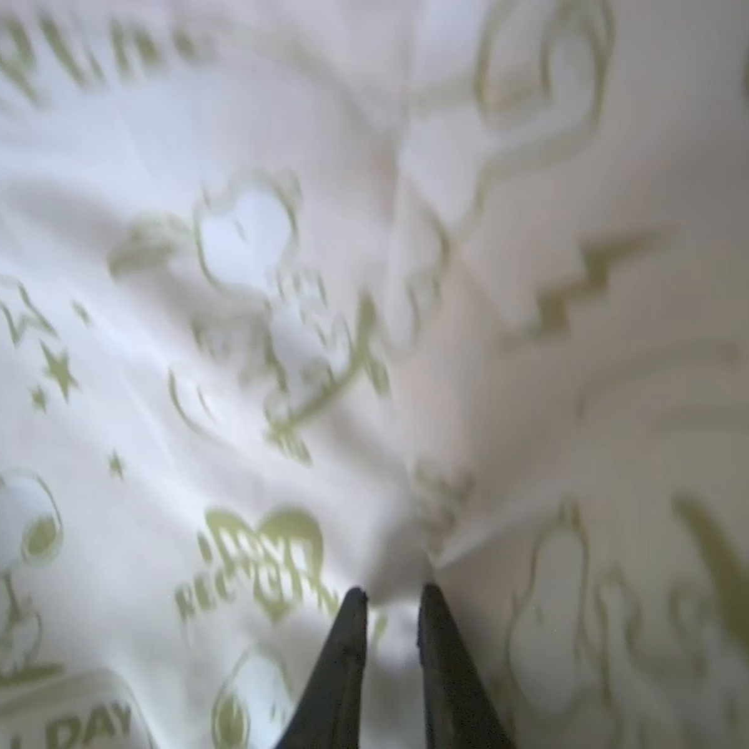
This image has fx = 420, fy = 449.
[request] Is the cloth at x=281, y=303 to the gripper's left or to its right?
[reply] left
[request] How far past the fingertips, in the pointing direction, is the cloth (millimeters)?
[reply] 18 mm
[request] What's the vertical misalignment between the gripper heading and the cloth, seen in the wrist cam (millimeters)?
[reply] 62 mm up
